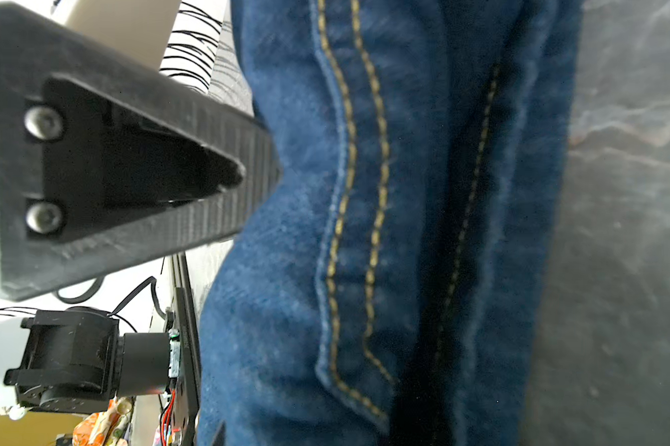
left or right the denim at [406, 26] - right
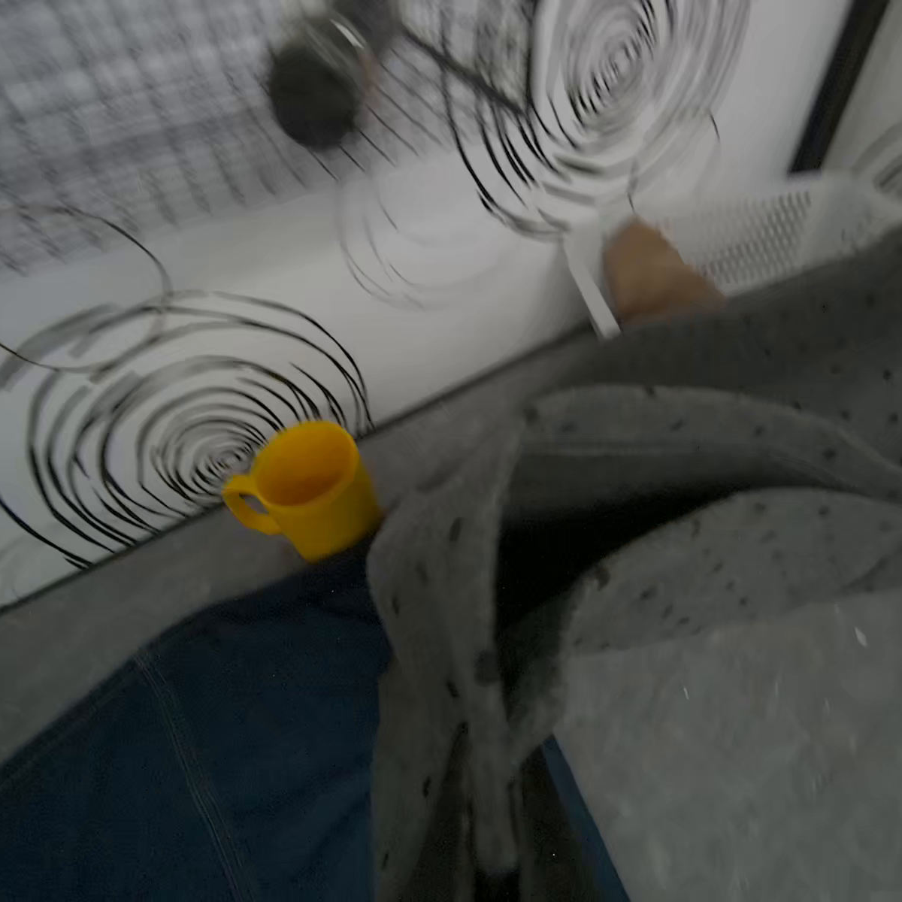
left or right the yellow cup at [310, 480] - left
